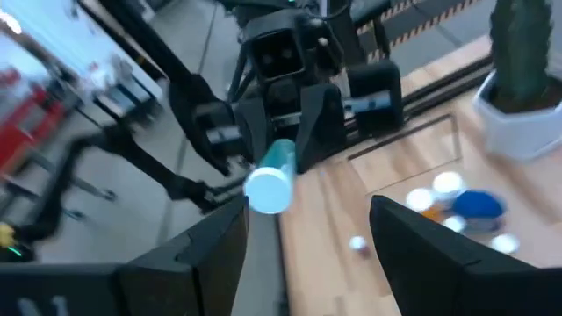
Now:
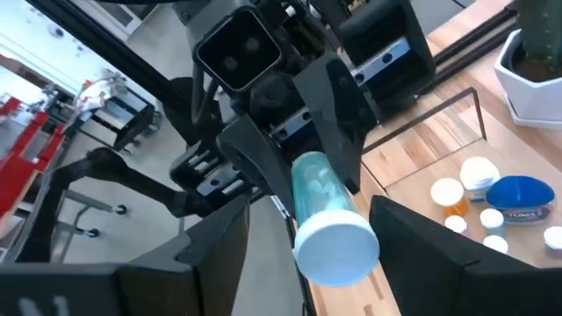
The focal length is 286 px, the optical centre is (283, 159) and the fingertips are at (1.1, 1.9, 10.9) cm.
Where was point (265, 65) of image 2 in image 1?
[290, 70]
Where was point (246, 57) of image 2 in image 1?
[279, 59]
